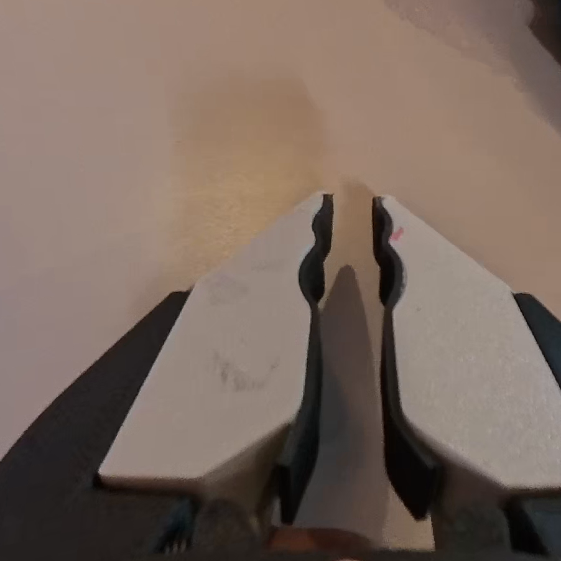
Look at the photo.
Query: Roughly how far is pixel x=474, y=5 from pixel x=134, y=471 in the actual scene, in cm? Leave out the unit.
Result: 25.2
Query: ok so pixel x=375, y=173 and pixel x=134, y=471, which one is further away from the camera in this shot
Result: pixel x=375, y=173
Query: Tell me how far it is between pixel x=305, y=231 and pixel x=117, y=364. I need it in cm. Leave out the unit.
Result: 4.8
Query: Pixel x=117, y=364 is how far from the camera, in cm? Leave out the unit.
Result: 8.6
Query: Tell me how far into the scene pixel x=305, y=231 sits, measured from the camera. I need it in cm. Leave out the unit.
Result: 11.2
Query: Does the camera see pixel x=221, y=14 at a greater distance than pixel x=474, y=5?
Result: No
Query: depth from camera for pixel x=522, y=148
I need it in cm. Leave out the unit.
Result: 20.3
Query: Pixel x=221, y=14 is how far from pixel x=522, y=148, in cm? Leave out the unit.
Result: 13.8
